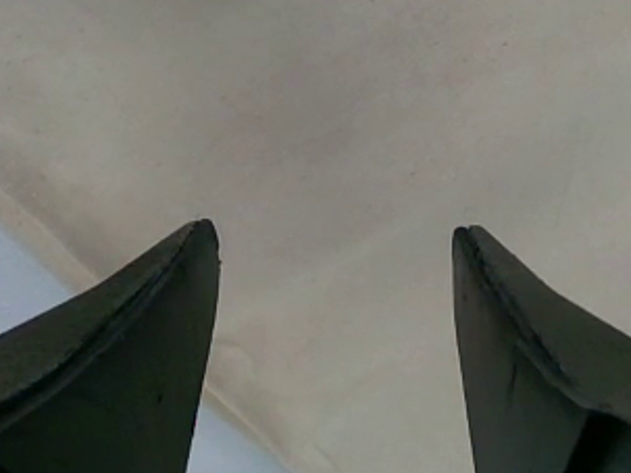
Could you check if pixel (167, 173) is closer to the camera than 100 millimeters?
No
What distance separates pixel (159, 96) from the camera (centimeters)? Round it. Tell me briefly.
Pixel (159, 96) appears at a camera distance of 22 centimeters.
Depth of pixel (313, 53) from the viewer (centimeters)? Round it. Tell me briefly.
From the viewpoint of this photo, pixel (313, 53) is 22 centimeters away.
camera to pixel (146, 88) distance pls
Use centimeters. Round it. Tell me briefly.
Pixel (146, 88) appears at a camera distance of 22 centimeters.
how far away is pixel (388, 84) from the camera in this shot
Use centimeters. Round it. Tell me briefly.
The range from the camera to pixel (388, 84) is 23 centimeters.
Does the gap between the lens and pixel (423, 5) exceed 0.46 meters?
No
